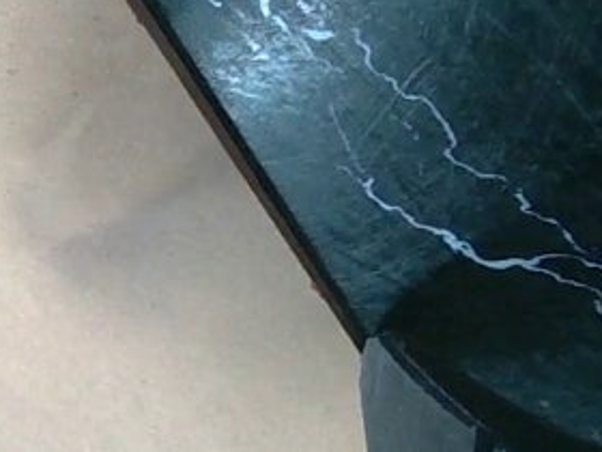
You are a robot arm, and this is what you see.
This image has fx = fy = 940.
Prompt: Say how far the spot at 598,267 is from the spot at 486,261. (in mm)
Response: roughly 14 mm

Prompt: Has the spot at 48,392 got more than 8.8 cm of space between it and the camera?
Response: yes

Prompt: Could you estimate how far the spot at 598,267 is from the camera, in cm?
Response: roughly 12.4 cm

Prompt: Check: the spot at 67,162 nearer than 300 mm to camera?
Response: yes

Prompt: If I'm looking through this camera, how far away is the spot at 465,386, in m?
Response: roughly 0.116 m

